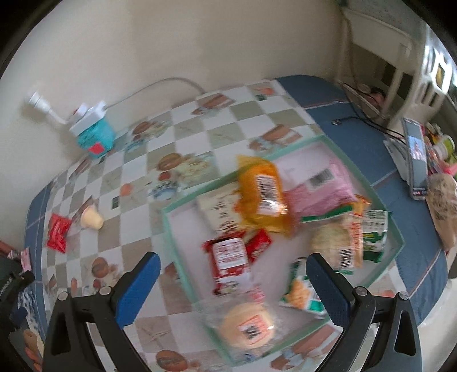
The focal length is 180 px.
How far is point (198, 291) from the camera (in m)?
0.205
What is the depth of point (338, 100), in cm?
33.9
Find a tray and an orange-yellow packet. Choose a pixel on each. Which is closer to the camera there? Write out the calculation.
Tray: at (186, 226), depth: about 24.4 cm
Orange-yellow packet: at (264, 208), depth: about 18.7 cm
Compare the depths: 18.7 < 24.4
Answer: orange-yellow packet
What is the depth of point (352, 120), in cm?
30.4
